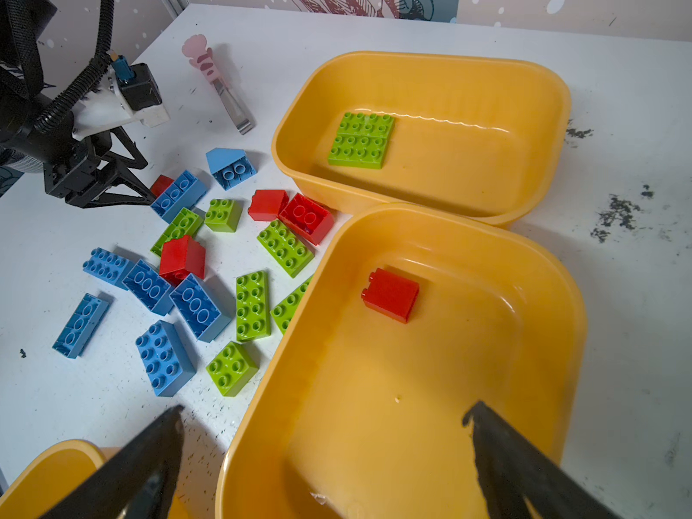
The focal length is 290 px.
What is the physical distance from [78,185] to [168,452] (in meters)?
0.329

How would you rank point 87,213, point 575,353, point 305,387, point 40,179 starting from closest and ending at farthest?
point 575,353, point 305,387, point 87,213, point 40,179

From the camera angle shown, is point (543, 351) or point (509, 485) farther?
point (543, 351)

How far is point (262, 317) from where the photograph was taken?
27.9 cm

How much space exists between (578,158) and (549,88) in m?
0.076

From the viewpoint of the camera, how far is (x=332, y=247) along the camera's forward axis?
225 mm

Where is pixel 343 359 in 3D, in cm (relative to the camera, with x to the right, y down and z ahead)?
(-0.3, 8.0, 25.3)

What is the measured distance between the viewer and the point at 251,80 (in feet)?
1.495

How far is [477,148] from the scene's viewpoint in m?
0.312

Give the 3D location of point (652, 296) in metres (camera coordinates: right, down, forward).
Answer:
(0.228, 0.026, 0.233)

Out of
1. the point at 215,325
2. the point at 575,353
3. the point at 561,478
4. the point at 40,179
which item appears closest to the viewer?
the point at 561,478

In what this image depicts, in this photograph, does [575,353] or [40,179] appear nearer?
[575,353]

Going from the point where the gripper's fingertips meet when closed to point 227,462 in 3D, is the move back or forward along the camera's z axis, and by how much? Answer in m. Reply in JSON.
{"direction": "forward", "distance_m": 0.086}

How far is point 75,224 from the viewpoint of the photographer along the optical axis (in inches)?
16.05

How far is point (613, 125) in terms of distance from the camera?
29.6 centimetres

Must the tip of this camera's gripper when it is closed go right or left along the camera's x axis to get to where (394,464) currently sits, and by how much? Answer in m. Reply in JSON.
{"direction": "right", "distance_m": 0.041}

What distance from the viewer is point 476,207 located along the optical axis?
0.941 feet

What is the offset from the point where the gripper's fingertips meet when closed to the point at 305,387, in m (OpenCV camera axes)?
(-0.028, 0.050, 0.147)

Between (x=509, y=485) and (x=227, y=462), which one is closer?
(x=509, y=485)

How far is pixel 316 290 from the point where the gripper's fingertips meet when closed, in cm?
12.8

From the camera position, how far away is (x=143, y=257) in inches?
13.96

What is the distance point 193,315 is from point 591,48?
51.2cm

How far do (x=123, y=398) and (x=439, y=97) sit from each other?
43.9 centimetres

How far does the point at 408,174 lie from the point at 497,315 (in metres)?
0.157

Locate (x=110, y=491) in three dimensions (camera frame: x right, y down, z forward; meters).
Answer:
(-0.052, 0.048, 0.062)

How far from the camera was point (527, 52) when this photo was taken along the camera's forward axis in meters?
0.356

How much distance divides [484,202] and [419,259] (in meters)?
0.085
